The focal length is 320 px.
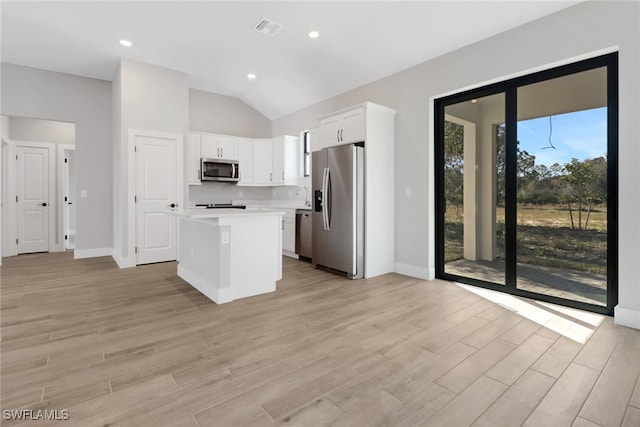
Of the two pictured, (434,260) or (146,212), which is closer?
(434,260)

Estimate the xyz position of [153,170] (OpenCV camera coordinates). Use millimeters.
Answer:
(-2678, -692, 5090)

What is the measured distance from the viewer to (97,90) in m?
5.71

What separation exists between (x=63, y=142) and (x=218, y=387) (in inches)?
275

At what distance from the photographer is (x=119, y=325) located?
8.61ft

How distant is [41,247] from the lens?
6.20 meters

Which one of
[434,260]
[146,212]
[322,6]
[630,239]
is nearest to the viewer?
[630,239]

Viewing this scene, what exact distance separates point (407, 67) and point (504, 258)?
274 centimetres

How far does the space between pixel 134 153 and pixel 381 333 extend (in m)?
4.54

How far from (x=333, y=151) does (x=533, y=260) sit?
8.87 feet

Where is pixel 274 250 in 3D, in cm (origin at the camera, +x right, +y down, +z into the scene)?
(-51, 42, 358)

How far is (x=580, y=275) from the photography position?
3.11 meters

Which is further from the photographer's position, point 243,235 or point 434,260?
point 434,260

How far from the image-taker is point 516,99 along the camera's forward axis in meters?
3.42

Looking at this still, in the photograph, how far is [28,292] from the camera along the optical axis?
11.6ft

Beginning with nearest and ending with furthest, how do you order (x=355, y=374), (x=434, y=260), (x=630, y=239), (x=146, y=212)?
(x=355, y=374) → (x=630, y=239) → (x=434, y=260) → (x=146, y=212)

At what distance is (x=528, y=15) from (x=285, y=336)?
3.75m

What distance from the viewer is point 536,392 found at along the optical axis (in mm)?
1716

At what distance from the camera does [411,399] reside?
165 cm

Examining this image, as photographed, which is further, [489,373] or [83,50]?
[83,50]

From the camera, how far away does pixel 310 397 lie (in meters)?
1.67

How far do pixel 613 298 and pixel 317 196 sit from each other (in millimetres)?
3396

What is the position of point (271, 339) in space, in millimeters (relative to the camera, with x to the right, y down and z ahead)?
(-361, 938, 2355)
